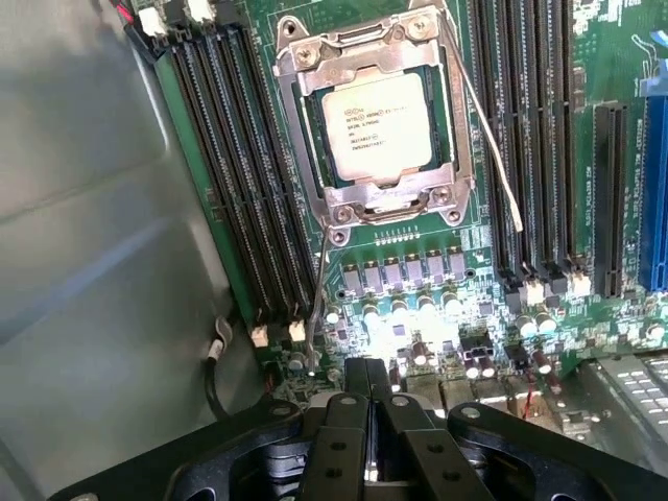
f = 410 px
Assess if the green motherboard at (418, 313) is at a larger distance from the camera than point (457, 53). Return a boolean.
True
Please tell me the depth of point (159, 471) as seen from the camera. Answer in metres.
0.077 m
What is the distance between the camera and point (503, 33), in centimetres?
16.2 cm
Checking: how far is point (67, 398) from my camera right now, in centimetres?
11.2 cm
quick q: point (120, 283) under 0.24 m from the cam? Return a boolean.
True
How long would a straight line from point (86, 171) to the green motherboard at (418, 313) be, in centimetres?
16.1 cm
